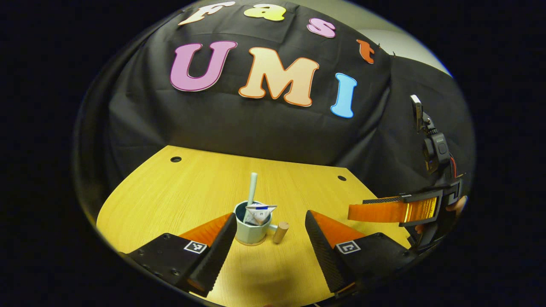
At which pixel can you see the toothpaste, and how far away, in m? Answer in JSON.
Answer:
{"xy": [257, 213], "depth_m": 0.198}

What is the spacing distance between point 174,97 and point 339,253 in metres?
0.74

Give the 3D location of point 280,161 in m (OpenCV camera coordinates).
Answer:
(0.040, 0.021, 0.744)

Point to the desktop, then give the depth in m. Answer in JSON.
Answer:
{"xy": [204, 187], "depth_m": 0.397}

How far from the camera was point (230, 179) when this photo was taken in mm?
484

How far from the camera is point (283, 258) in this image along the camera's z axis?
0.737 ft

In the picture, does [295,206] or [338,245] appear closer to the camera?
[338,245]

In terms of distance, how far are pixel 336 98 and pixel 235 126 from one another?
548 mm

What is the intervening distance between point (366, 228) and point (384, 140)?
2.320 feet

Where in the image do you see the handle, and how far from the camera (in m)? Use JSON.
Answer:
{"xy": [280, 232], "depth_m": 0.236}

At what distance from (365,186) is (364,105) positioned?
0.56 metres

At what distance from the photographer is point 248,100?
1.820ft

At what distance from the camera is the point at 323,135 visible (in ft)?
2.31

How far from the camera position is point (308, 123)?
662mm

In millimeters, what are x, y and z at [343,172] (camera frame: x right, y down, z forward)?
(446, 103, 791)

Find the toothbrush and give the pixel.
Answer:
(252,186)

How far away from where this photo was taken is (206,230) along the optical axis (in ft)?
0.31

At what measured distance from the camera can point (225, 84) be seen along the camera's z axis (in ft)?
1.60

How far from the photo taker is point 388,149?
0.67m

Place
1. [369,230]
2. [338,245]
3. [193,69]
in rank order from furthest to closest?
[193,69], [369,230], [338,245]

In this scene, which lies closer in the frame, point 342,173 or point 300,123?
point 300,123
